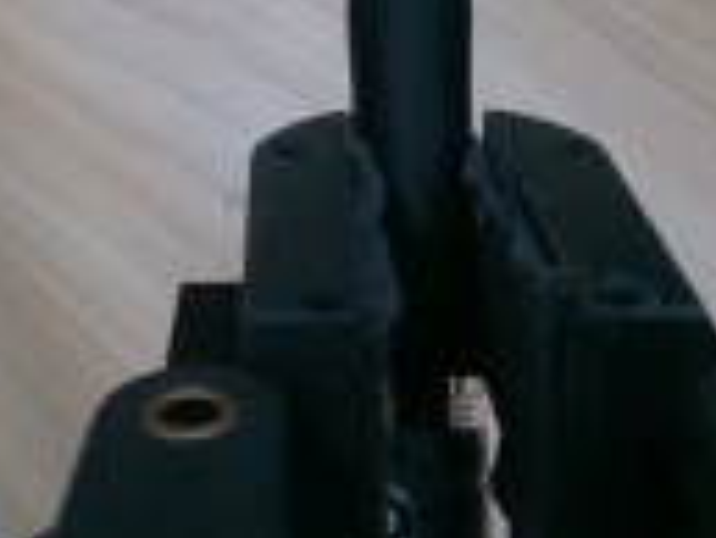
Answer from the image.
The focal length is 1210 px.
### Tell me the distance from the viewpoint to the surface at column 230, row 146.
271 millimeters

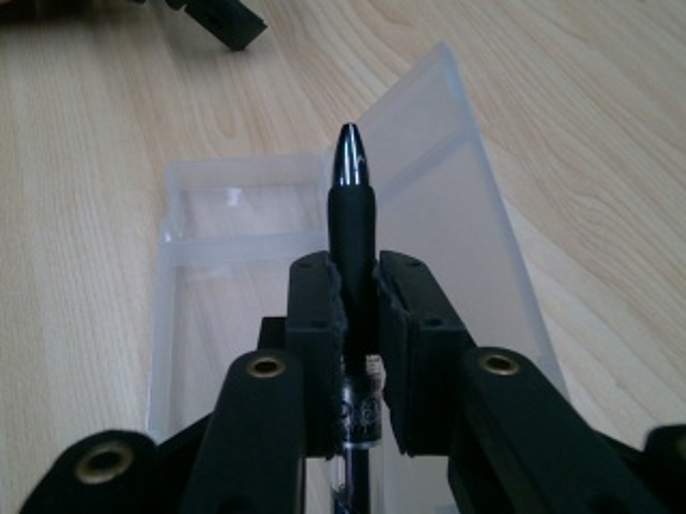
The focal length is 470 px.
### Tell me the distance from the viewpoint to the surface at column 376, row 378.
97 millimeters

